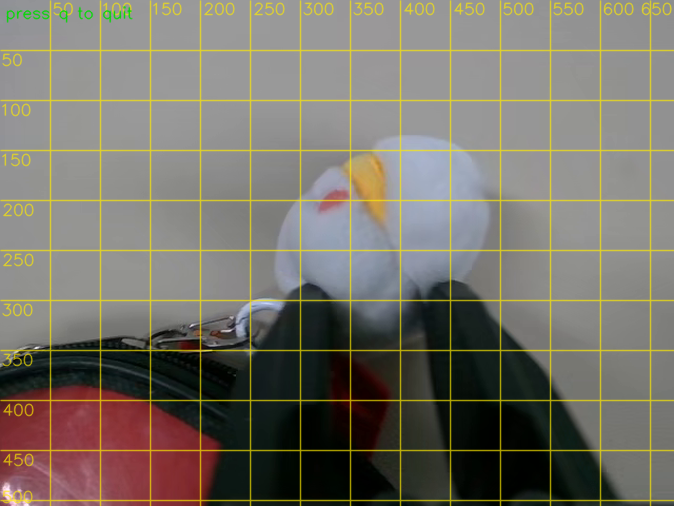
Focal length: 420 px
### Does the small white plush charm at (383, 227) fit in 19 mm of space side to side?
nope

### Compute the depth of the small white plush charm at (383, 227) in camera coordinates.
roughly 89 mm

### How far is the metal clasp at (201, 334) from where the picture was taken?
roughly 116 mm

